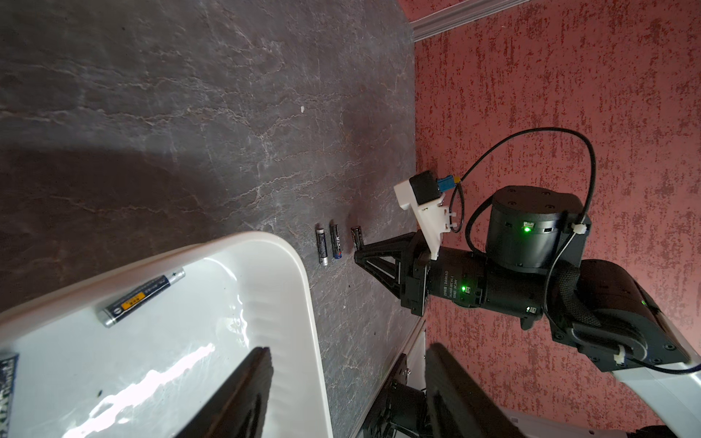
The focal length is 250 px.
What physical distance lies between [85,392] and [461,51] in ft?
2.677

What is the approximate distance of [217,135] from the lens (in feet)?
0.616

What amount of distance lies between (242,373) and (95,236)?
0.120 meters

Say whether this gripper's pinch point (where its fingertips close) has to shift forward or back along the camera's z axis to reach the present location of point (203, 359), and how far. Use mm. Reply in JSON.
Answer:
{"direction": "forward", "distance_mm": 81}

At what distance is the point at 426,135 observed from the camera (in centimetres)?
69.6

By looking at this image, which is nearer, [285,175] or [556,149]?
[285,175]

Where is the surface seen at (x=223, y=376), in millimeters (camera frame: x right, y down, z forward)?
(-96, 115, 189)

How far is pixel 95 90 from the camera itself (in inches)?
5.12

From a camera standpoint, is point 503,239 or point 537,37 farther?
point 537,37

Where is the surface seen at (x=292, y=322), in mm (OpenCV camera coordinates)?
(-43, 75, 188)

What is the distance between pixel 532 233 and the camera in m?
0.216

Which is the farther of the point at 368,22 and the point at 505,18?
the point at 505,18

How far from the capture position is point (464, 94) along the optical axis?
63.7 cm

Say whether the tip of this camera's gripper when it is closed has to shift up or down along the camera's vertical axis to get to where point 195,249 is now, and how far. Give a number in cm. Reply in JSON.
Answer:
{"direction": "up", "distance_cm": 3.7}

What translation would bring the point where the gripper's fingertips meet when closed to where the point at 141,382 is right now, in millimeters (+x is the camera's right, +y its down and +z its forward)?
(-123, 41, 50)

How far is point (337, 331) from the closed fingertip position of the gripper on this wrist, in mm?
260

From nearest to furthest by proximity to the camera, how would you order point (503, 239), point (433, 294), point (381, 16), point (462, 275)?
point (503, 239), point (462, 275), point (433, 294), point (381, 16)

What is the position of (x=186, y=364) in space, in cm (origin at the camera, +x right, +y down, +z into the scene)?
(-11.0, 9.4, 16.8)

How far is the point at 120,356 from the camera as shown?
0.451 feet

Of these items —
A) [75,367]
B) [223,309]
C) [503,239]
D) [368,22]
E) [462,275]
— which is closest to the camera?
[75,367]

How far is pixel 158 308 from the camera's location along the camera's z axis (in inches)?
6.01

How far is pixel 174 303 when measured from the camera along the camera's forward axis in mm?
161

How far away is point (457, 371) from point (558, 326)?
8.51 inches

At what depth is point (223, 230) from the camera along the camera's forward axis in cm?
19.2

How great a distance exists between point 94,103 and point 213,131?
2.55 inches

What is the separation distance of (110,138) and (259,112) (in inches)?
4.36

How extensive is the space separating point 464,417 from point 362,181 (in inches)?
13.68
